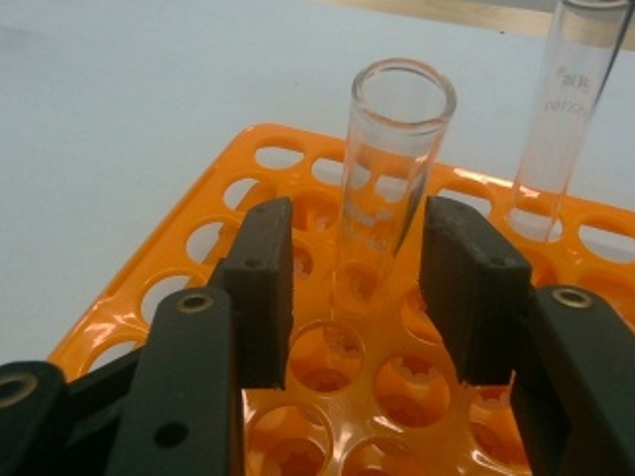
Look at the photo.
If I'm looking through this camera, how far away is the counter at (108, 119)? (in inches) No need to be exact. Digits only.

10

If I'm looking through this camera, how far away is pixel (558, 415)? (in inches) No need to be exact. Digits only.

3

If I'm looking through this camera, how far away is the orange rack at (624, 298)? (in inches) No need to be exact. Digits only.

5

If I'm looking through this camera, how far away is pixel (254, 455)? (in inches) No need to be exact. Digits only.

4

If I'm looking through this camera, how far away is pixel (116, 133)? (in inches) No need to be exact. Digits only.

10

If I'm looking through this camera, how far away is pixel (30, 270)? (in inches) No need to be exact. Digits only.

7

